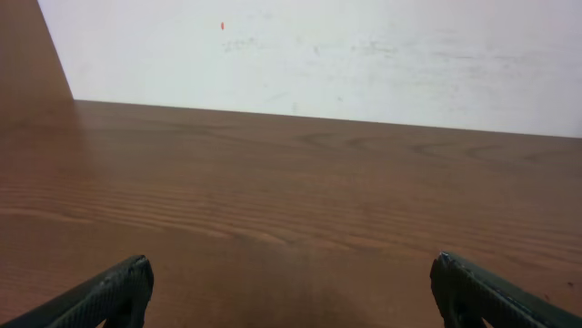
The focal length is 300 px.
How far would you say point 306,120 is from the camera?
591 mm

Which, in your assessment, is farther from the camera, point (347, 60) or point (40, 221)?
point (347, 60)

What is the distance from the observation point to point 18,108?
0.549 meters

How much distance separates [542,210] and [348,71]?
1.172 ft

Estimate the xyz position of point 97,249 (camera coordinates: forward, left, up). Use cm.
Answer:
(31.1, 20.8, -9.0)

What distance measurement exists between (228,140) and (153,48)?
0.778ft

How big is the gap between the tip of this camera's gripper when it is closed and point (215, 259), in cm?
23.3

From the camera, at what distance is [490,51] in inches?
19.54

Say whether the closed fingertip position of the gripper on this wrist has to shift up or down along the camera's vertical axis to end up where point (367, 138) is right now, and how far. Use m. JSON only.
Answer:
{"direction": "up", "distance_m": 0.080}

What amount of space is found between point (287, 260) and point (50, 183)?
35.0 centimetres

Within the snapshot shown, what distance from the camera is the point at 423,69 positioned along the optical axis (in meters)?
0.522

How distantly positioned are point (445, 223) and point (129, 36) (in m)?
0.612

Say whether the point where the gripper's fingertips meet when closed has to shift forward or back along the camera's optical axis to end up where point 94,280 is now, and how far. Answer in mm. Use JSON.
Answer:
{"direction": "back", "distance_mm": 22}

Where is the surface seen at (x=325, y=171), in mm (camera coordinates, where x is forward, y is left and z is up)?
(445, -48, -11)

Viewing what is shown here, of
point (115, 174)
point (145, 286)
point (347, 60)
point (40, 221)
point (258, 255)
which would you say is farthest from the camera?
point (347, 60)

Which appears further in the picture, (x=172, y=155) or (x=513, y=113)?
(x=513, y=113)

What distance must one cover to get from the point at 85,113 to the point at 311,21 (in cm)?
48.3

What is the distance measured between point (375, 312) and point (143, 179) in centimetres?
34.4

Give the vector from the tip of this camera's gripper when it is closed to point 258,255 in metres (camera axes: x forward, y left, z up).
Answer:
(0.215, 0.035, -0.062)

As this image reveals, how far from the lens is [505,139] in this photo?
1.816ft

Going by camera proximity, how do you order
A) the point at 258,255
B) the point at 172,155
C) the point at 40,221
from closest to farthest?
1. the point at 258,255
2. the point at 40,221
3. the point at 172,155

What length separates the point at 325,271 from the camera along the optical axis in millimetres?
296

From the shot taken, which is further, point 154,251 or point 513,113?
point 513,113

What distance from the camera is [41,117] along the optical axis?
574 mm

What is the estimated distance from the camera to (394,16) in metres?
0.485

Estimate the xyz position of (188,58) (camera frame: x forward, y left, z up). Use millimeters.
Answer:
(557, 198, 200)

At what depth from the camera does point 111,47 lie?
0.564 m
